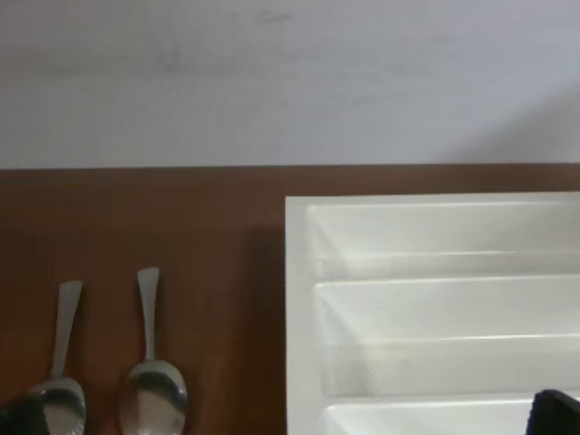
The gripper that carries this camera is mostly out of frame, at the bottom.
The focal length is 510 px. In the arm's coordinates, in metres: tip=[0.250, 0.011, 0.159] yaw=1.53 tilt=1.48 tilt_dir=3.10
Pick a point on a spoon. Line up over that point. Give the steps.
Spoon: at (153, 396)
Spot straight below the gripper: below the picture
Gap right in the picture ~ -0.085 m
Gap up in the picture ~ 0.144 m
Picture right, in the arm's axes = (cos(yaw), sin(yaw)) = (cos(1.53), sin(1.53)) = (0.041, 0.999)
Picture up, in the arm's axes = (-sin(yaw), cos(yaw)) = (-0.999, 0.041)
Move = gap right * picture right + gap up * picture up = -0.085 * (0.041, 0.999) + 0.144 * (-0.999, 0.041) = (-0.147, -0.079) m
Goal = tip + move = (0.250, 0.011) + (-0.147, -0.079) = (0.103, -0.068) m
Length of the move = sqrt((-0.147)**2 + (-0.079)**2) = 0.167 m
Already lined up (within 0.02 m)? 0.167 >= 0.02, so no
